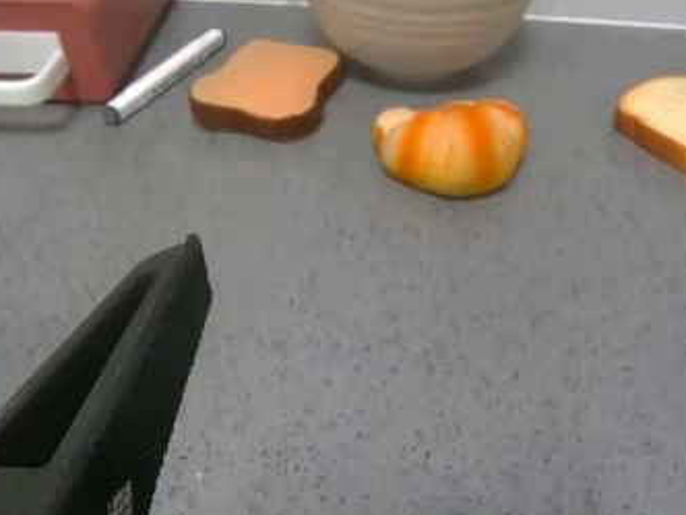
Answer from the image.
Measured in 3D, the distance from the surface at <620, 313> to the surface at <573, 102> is 0.234 m.
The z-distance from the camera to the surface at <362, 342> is 0.353 m.
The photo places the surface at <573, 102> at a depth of 0.534 m.
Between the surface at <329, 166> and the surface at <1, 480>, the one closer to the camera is the surface at <1, 480>.
